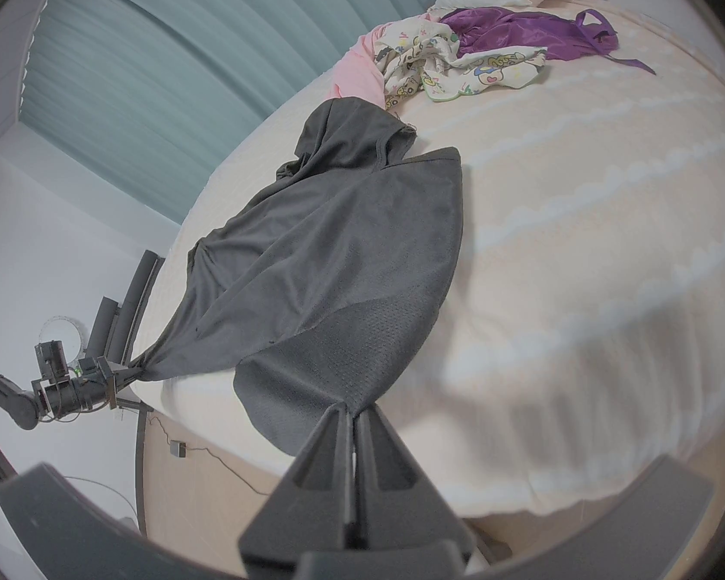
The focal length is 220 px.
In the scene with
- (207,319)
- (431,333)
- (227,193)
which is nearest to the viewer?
(431,333)

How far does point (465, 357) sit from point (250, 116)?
1.91m

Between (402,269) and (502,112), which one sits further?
(502,112)

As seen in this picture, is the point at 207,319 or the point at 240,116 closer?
the point at 207,319

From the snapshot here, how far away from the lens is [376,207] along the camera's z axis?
0.18 m

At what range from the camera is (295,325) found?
7.33 inches

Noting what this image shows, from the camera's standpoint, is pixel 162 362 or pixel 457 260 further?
pixel 162 362

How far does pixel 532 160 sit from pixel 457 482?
0.729 feet

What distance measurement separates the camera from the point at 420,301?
121 mm

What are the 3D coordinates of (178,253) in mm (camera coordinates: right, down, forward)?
(-760, -149, 743)

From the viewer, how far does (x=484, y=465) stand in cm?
9.1

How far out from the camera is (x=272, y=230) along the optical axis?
0.28 m

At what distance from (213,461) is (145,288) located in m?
1.90

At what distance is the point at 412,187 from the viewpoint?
16.7 cm

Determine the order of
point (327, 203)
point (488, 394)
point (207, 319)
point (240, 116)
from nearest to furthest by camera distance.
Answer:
point (488, 394), point (327, 203), point (207, 319), point (240, 116)

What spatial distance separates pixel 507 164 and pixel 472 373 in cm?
15.8

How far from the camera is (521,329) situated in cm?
10.7

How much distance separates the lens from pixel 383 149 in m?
0.19

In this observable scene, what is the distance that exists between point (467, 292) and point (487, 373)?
0.159ft

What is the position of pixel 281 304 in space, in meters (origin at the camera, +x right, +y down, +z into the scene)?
(-0.077, 0.014, 0.205)

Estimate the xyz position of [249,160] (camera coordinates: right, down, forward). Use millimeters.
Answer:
(-385, -450, 651)

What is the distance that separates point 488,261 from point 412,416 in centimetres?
10.4

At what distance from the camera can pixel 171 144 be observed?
4.146 ft
